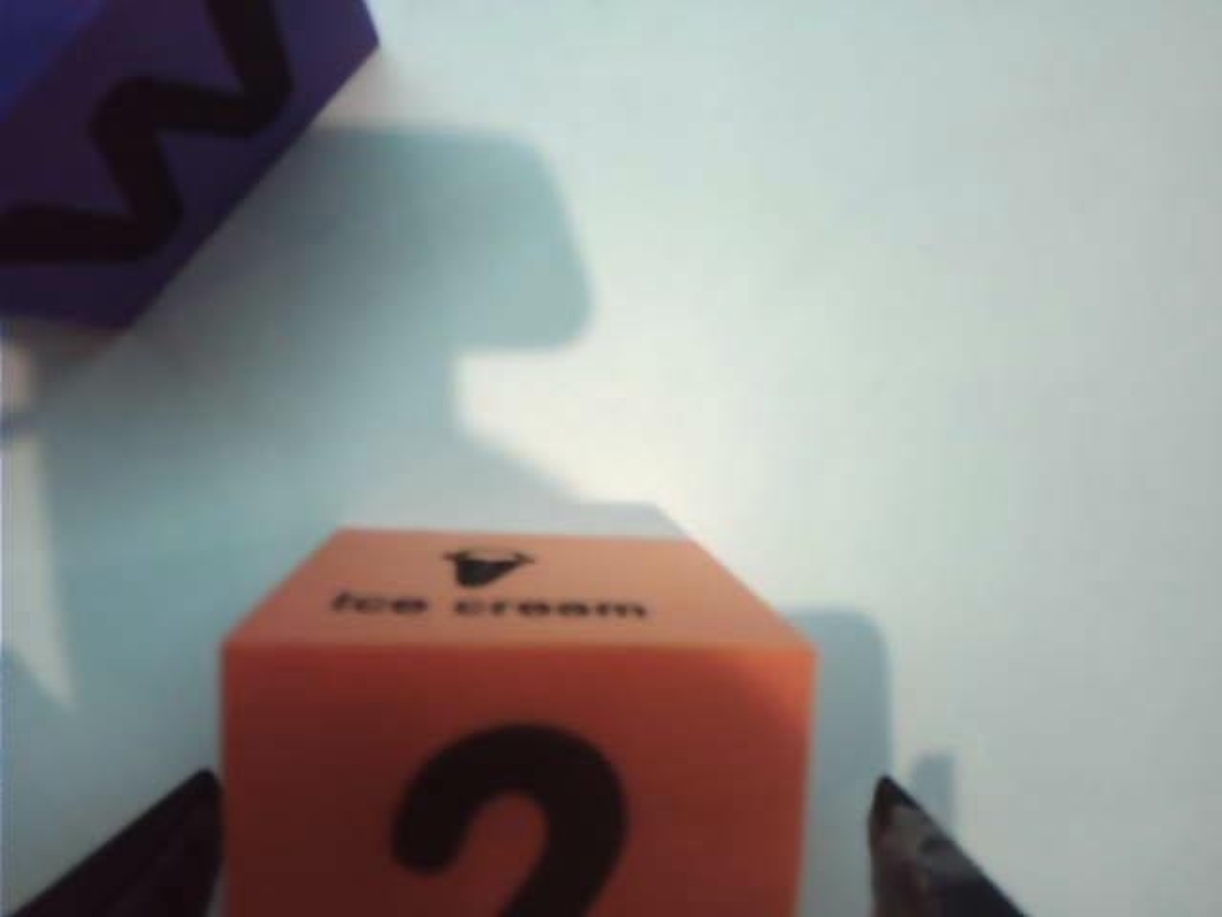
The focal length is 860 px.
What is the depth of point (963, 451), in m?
0.13
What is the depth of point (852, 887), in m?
0.13
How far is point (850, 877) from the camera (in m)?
0.13
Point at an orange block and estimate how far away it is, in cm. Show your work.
Pixel: (482, 725)
Edges: (226, 723), (810, 723)
Size in the image = 810 − 226 = 584 px
Physical size ≈ 4.8 cm
Depth = focal length × physical size ÷ size in the image = 860 × 4.8 ÷ 584 = 7.1 cm
